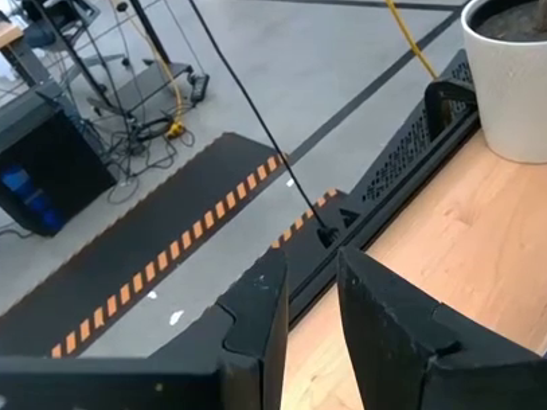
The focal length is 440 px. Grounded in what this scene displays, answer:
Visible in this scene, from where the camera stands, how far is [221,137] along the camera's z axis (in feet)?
7.534

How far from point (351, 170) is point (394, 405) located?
1734mm

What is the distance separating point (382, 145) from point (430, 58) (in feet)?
2.295

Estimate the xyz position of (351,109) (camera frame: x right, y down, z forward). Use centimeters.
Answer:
(37.5, -45.9, 208.2)

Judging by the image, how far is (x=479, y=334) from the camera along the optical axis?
6.4 cm

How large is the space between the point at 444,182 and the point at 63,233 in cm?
212.4

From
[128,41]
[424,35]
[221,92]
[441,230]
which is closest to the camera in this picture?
[441,230]

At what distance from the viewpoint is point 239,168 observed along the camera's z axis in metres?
2.037

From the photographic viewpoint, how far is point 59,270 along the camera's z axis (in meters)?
1.959

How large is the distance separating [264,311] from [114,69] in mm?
3356

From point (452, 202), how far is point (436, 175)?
0.040 m

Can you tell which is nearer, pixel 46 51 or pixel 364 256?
pixel 364 256

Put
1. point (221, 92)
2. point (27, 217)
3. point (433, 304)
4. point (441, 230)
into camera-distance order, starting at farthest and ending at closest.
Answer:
point (221, 92)
point (27, 217)
point (441, 230)
point (433, 304)

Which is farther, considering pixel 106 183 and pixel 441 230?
pixel 106 183

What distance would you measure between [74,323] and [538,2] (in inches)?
69.43

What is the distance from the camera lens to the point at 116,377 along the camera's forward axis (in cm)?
3.5

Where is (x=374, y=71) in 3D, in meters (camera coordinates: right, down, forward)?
(0.526, -0.694, 2.250)

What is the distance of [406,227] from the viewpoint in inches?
16.09

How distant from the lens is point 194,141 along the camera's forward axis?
236.7 centimetres

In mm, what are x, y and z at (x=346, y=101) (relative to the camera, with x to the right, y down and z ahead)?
(360, -514, 2149)

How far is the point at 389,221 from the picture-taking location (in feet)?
1.368

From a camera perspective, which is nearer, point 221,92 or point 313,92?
point 313,92

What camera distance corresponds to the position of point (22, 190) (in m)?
2.022
